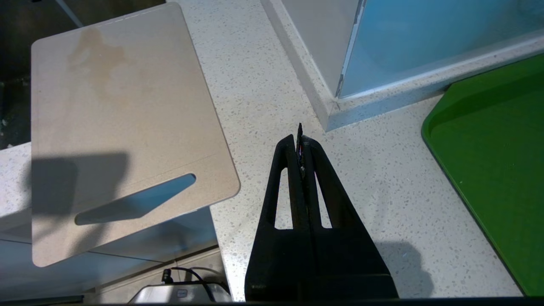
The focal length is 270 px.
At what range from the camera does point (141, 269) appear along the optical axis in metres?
0.969

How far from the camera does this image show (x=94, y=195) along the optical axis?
0.332m

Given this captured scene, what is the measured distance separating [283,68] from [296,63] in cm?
2.8

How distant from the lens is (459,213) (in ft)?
1.033

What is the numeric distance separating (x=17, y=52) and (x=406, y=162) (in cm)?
87.8

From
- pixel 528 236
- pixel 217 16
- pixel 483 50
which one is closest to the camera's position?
pixel 528 236

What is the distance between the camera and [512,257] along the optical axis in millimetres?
290

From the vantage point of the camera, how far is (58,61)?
42.4 centimetres

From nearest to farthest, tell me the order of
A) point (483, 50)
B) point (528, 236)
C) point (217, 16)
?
point (528, 236)
point (483, 50)
point (217, 16)

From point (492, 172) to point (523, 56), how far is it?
0.623ft

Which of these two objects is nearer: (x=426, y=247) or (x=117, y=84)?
(x=426, y=247)

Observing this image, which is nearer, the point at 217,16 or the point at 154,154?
the point at 154,154

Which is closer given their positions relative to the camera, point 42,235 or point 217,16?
point 42,235

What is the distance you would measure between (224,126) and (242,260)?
0.572 feet

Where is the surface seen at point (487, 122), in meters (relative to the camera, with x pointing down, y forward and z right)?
(-0.041, 0.363, 0.289)

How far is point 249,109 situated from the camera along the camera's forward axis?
0.385 metres

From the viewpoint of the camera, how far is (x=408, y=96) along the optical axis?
0.364m

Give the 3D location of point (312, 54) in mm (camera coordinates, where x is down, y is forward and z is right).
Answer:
(-132, 366, 53)

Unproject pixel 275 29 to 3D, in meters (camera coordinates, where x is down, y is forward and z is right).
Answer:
(-0.198, 0.438, 0.004)

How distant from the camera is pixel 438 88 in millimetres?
372

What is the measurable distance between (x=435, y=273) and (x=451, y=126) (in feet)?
0.632

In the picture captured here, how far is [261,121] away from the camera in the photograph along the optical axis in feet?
1.235

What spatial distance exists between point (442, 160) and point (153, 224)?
0.357 metres
